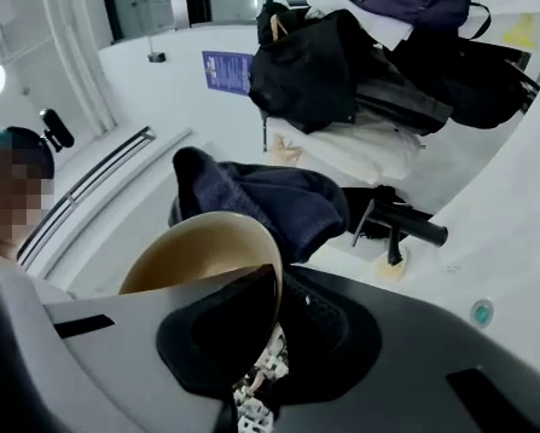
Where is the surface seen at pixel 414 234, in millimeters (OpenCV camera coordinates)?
(279, 46, 304)

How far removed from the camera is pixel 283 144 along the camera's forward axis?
85.8 cm

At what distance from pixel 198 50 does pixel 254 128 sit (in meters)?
0.719

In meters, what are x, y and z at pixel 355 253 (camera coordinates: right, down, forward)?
(0.585, 0.270, 1.210)

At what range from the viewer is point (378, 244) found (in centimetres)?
120.7

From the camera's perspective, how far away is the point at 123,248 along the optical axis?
1246 millimetres

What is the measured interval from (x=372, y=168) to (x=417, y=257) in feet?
1.359

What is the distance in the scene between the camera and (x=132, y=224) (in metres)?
1.251

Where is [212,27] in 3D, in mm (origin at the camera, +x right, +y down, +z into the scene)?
(-407, -1215, 775)

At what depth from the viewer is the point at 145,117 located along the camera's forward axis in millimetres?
1917

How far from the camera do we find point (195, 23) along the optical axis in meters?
0.942

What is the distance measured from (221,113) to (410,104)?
132.0cm

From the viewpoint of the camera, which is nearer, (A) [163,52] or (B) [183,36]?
(B) [183,36]

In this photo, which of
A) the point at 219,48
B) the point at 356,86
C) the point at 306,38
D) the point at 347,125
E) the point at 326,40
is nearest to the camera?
the point at 326,40

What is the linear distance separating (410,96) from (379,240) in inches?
40.29

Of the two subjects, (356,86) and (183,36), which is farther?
(183,36)

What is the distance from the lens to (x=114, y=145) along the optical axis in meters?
2.020

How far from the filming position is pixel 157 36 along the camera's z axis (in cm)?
90.2

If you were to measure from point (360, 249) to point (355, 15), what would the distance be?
1.284 m

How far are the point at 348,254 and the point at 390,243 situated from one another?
96.6 centimetres

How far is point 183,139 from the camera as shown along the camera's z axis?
5.577ft

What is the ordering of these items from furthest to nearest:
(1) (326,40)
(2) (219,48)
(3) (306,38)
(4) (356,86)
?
(2) (219,48) → (4) (356,86) → (3) (306,38) → (1) (326,40)

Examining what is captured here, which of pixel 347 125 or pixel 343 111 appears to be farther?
pixel 347 125
